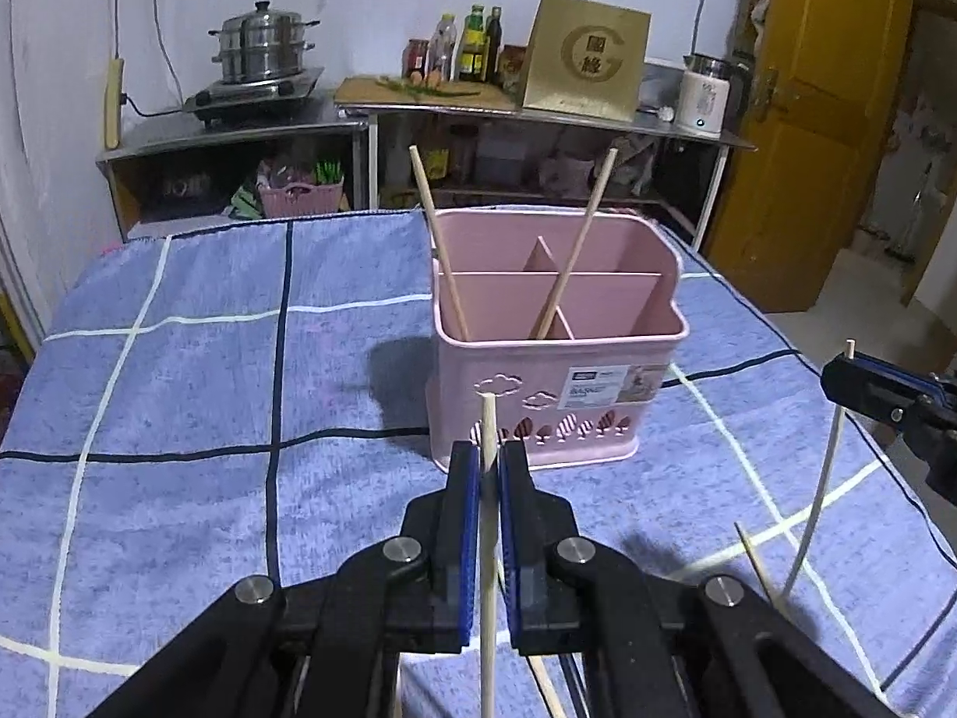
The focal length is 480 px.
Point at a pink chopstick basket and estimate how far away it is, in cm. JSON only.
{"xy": [552, 387], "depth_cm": 27.0}
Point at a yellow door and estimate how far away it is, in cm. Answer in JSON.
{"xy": [833, 98], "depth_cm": 123.9}
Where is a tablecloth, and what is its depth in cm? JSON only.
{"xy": [186, 410], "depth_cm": 30.7}
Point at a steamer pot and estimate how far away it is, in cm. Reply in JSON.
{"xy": [264, 47], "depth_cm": 96.7}
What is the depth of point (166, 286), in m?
0.416
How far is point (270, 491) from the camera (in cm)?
26.6
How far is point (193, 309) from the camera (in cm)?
39.6
